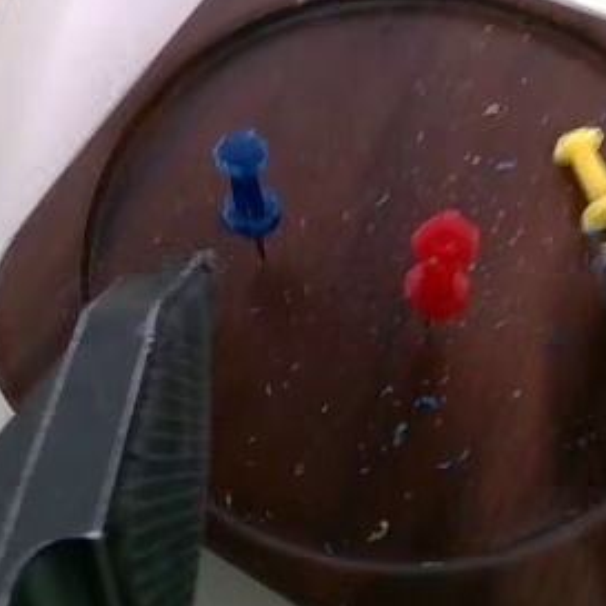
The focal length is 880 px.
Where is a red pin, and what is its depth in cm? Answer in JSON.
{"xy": [440, 265], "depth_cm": 10.7}
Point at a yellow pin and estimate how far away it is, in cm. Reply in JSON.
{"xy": [596, 176], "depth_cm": 11.9}
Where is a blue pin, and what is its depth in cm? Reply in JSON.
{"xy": [240, 183], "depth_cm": 10.2}
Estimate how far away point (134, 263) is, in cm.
11.9
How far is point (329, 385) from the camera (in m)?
0.110
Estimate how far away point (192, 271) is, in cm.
10.3
